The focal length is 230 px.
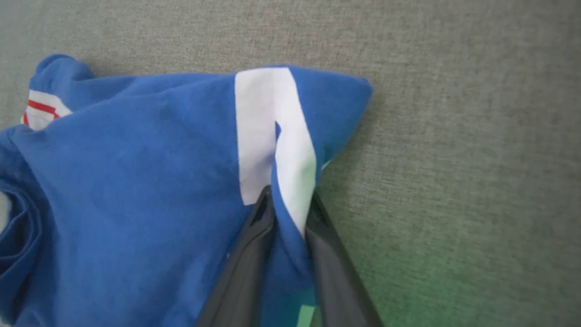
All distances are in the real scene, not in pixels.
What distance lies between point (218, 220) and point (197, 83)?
59 mm

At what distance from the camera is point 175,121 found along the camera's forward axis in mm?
98

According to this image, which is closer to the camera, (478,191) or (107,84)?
(478,191)

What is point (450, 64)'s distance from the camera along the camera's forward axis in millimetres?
88

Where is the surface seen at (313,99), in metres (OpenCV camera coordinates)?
(0.008, -0.023, 0.082)

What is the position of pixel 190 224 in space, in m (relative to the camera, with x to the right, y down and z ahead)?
(-0.043, 0.026, 0.097)

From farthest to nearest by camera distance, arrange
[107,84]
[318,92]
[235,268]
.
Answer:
1. [107,84]
2. [318,92]
3. [235,268]

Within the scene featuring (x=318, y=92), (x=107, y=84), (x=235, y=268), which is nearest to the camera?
(x=235, y=268)

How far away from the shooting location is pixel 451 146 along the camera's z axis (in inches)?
3.32

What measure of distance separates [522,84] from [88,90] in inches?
7.73

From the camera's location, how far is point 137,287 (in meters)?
0.098

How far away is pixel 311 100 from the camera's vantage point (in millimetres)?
82

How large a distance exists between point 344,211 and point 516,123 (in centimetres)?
7.0

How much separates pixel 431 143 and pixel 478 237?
3.8 cm

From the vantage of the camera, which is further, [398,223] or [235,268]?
[398,223]

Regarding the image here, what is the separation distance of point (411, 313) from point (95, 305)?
13.8cm

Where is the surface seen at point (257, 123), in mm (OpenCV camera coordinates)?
(-14, -16, 92)

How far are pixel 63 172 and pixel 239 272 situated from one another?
11.1 centimetres

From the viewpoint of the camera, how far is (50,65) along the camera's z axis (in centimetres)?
13.5

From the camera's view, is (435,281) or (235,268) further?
(435,281)

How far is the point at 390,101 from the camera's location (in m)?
0.092

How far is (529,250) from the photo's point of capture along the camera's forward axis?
75 mm

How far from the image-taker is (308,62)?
4.11 inches
